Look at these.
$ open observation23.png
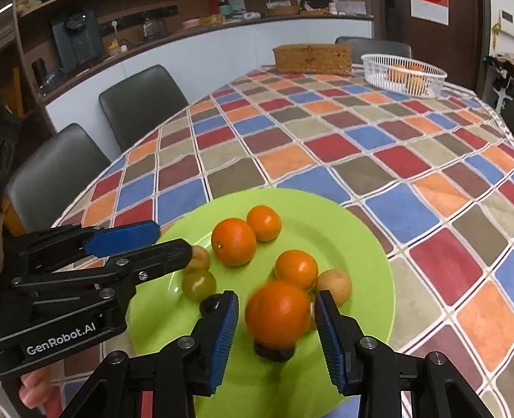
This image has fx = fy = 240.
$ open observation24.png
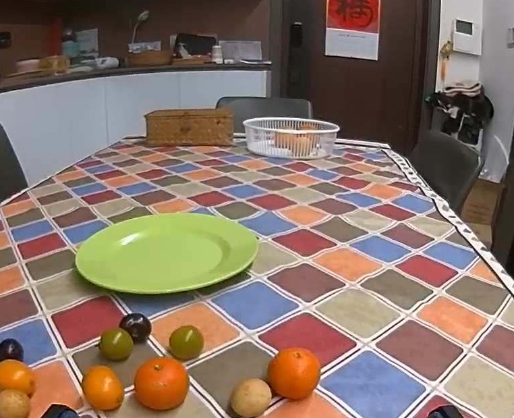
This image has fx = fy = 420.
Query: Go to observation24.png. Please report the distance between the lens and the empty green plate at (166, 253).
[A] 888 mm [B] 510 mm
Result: [B]
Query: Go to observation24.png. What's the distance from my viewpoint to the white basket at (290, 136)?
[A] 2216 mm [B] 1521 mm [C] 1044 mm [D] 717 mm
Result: [C]
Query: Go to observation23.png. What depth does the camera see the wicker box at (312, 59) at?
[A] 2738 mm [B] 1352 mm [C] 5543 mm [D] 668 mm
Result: [D]
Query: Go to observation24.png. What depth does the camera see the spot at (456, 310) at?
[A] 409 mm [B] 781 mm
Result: [A]
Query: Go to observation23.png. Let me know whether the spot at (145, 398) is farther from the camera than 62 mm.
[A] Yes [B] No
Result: [A]
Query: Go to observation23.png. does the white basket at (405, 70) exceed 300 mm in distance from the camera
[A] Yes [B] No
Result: [A]
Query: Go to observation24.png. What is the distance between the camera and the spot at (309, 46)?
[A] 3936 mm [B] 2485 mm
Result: [B]
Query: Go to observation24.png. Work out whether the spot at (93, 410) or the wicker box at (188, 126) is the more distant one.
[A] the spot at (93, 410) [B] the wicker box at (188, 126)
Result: [B]
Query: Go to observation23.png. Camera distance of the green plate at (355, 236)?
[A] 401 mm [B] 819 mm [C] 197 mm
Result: [C]
